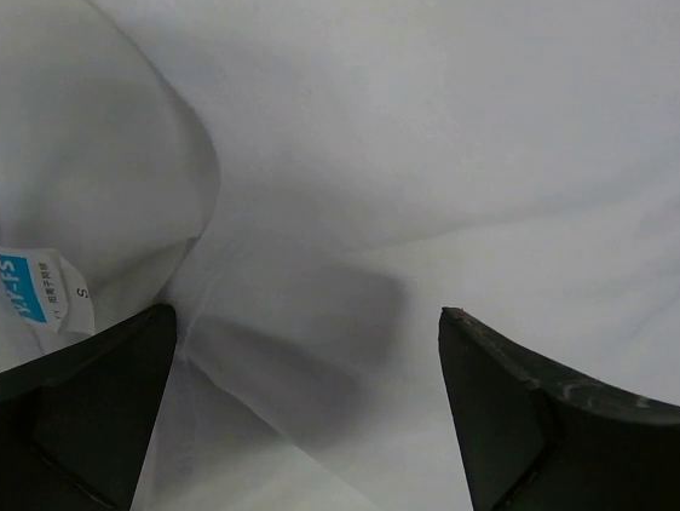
### I need the depth offset of pixel x=679, y=265 relative to pixel x=566, y=223, please.
3.0 centimeters.

### I need the depth offset of pixel x=576, y=290 relative to the neck label located at x=35, y=287, please.
6.7 centimeters.

### I need the depth offset of pixel x=237, y=504 relative to pixel x=662, y=53, please.
2.7 centimeters.

### Depth reading at pixel x=643, y=167?
18.5 centimeters.

### What's the z-distance of pixel x=397, y=279 from the camera?
17.1 centimeters.

